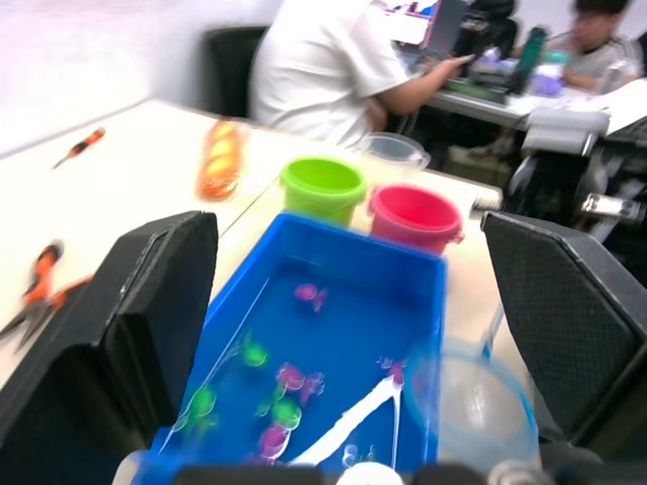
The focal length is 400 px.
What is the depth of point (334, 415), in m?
0.318
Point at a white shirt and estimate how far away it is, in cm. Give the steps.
Position in the image: (327, 56)
Edge pixels: (258, 48), (399, 84)
Span in the image = sqrt((399 - 258)^2 + (84 - 48)^2) = 146 px
Physical span: about 35.4 cm
Distance from the camera = focal length * physical span / span in the image = 400 * 35.4 / 146 = 97.0 cm
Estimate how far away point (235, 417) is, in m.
0.307
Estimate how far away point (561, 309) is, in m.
0.070
